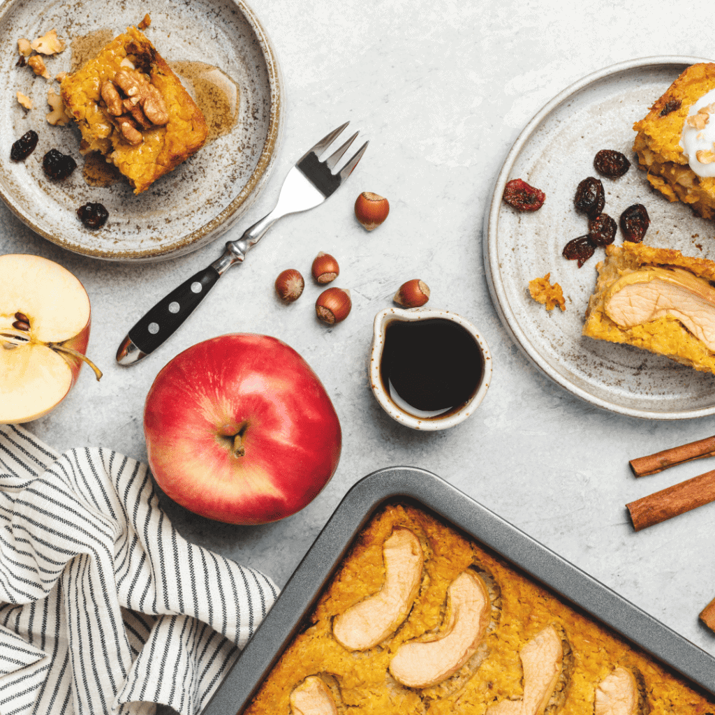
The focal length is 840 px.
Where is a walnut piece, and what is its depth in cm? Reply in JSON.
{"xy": [134, 103], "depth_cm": 36.8}
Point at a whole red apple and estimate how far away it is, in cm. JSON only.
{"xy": [241, 430], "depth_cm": 34.5}
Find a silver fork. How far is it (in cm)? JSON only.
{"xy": [196, 289], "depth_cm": 39.3}
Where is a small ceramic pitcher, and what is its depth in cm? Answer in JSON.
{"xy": [394, 403], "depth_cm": 37.9}
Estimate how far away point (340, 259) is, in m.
0.404
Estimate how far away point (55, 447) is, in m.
0.401
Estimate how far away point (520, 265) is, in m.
0.399
